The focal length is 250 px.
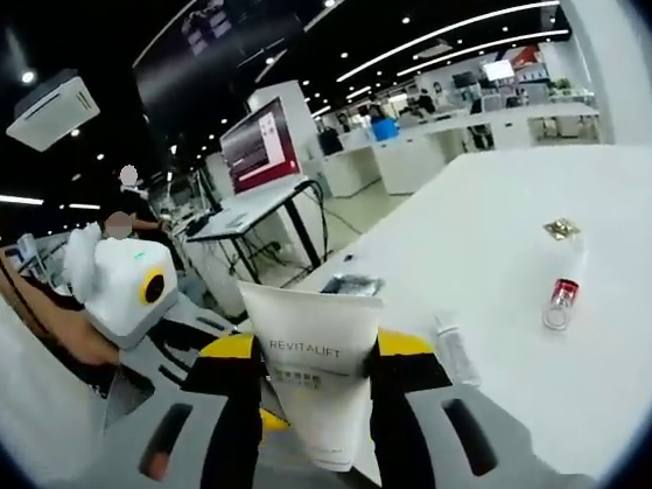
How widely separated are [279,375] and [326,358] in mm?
26

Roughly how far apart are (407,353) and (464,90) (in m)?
5.77

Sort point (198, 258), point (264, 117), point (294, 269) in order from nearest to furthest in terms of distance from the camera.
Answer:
point (264, 117)
point (198, 258)
point (294, 269)

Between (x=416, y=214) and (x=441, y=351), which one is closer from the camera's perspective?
(x=441, y=351)

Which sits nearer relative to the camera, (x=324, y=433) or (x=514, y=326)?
(x=324, y=433)

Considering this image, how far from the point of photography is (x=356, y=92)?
16.238 ft

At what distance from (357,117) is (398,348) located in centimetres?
566.4

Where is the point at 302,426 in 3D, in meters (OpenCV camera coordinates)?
(-0.012, 0.104, 0.112)

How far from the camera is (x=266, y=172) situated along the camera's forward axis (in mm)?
682

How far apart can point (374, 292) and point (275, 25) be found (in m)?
0.64

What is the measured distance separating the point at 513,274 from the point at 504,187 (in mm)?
379

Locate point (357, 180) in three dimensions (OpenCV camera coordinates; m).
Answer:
(0.516, -1.034, 3.884)

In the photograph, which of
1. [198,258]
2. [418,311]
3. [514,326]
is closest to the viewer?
[514,326]

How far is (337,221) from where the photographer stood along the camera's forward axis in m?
3.12

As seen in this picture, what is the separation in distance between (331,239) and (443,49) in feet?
17.07

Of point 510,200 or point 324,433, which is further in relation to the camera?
point 510,200

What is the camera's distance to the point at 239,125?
685mm

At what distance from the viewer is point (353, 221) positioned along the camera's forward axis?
2.92 metres

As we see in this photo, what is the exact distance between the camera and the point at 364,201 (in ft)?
11.26

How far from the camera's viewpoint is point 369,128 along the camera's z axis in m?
3.12

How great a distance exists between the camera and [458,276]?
35.3cm

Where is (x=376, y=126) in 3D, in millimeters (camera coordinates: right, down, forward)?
(667, -1516, 2898)

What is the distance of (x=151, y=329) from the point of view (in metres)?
0.15
